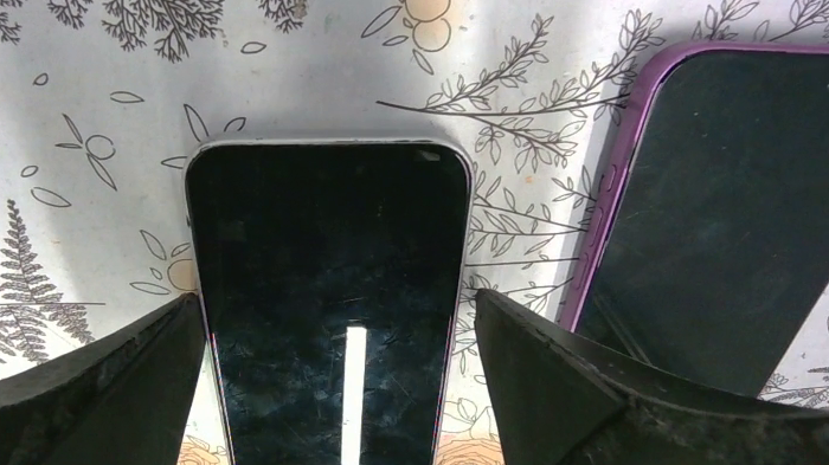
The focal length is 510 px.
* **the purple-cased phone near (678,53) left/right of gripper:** right
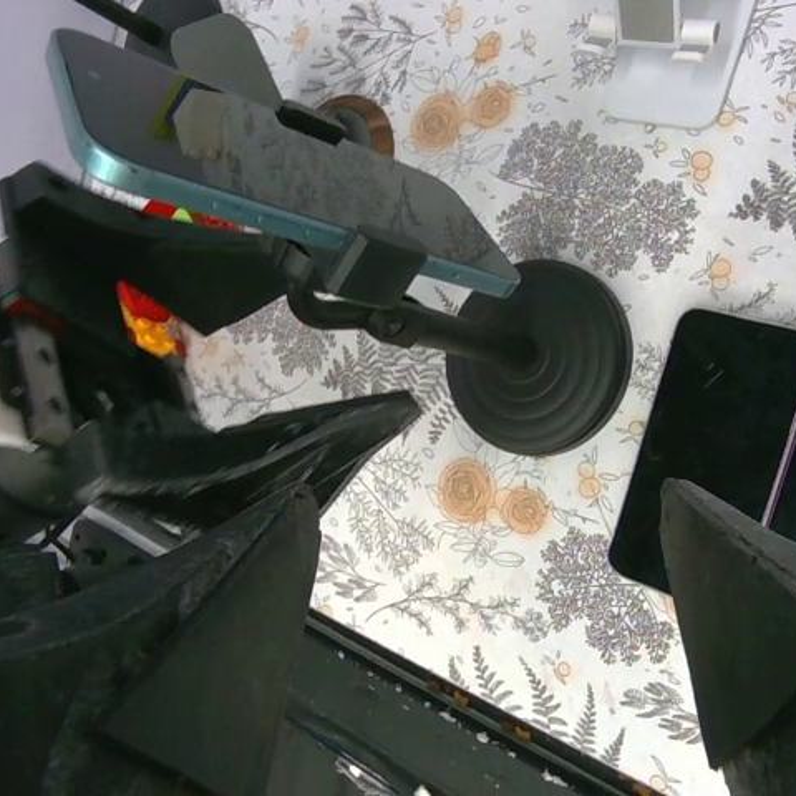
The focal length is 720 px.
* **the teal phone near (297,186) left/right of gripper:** left
